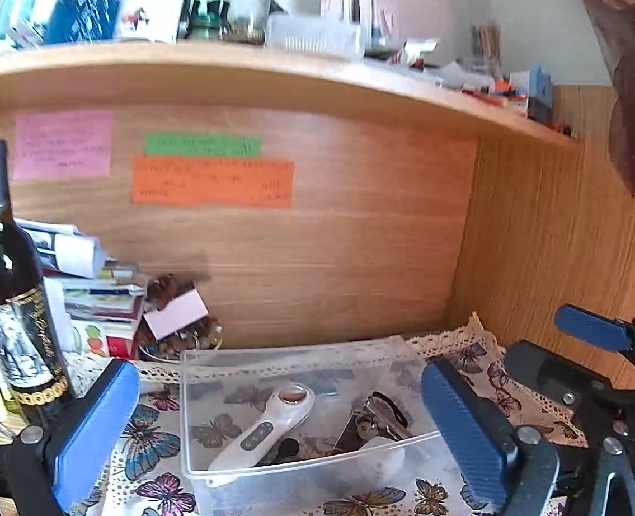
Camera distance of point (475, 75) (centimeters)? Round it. 30 cm
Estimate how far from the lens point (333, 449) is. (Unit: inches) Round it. 12 in
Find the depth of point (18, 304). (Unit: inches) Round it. 8 in
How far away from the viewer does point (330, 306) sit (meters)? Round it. 0.53 m
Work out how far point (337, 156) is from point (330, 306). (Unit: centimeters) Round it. 23 cm
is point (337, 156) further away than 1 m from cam No
